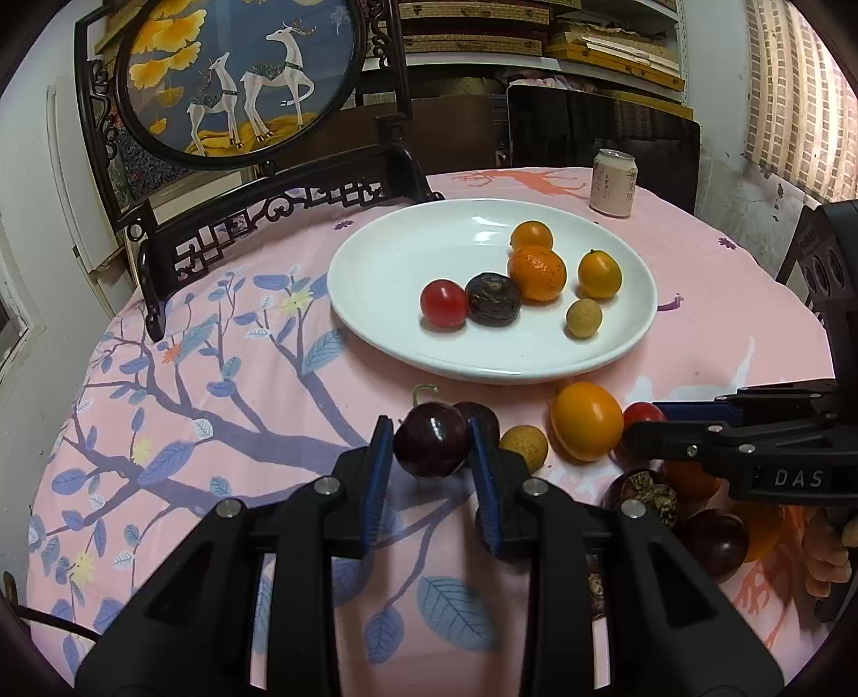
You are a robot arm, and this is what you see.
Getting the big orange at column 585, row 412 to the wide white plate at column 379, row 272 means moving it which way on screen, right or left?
left
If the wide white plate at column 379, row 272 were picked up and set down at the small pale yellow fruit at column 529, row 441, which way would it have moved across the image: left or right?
right
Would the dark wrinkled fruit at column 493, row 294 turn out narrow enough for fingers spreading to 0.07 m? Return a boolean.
True
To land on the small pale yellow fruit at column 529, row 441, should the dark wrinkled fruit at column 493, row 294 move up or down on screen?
down
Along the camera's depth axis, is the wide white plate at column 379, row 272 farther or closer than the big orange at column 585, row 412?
farther
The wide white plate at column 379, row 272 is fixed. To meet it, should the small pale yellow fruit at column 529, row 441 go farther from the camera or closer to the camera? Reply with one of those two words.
farther
